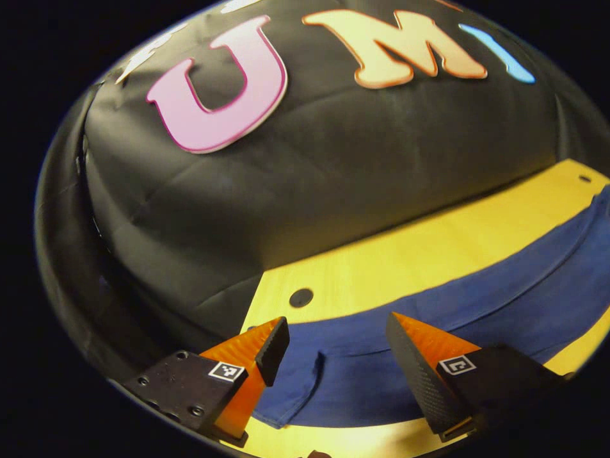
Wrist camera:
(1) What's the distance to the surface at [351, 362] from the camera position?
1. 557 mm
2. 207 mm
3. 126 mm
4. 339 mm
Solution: 2
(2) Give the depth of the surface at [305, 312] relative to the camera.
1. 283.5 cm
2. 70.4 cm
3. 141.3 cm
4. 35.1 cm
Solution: 4
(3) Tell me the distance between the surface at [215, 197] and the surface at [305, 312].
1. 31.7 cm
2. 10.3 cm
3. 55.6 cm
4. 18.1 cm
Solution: 1
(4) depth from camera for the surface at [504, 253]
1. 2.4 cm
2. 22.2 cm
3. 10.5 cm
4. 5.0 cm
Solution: 2
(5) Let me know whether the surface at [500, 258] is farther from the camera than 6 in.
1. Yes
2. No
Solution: 1
